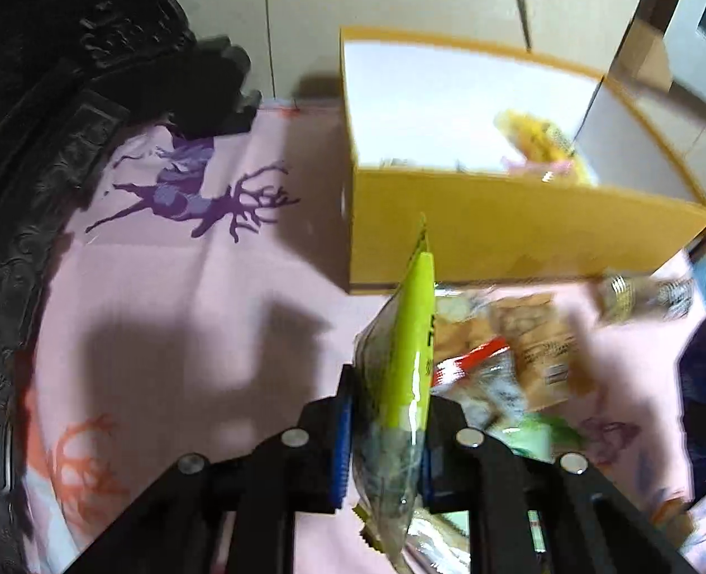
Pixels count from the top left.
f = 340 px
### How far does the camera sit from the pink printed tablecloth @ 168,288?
25.6 cm

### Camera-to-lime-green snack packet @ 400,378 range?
7.7 cm

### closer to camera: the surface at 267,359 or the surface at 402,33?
the surface at 267,359

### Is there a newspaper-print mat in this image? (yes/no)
no

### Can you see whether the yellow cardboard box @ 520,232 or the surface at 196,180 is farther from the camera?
the surface at 196,180

